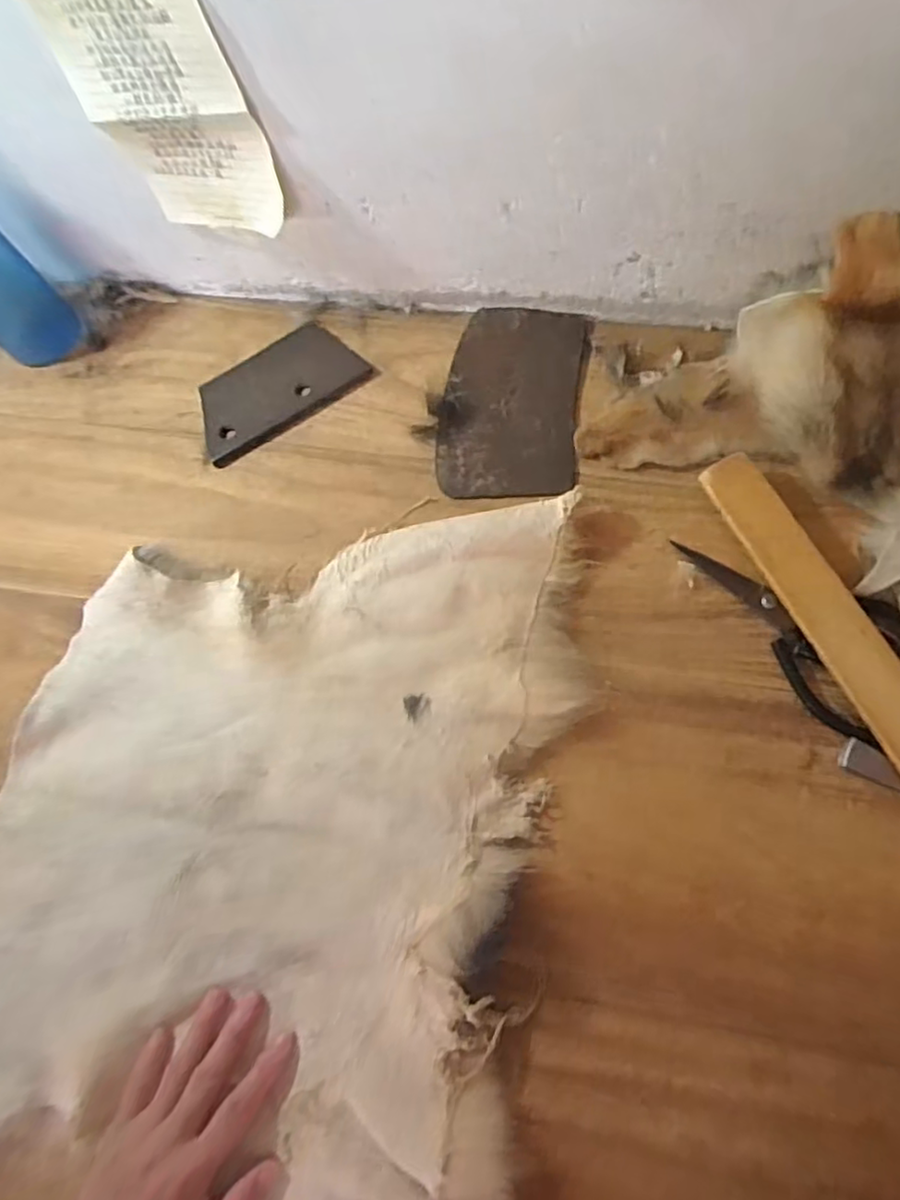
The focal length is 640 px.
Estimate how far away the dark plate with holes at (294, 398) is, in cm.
64.3
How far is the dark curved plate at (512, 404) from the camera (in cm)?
61.0
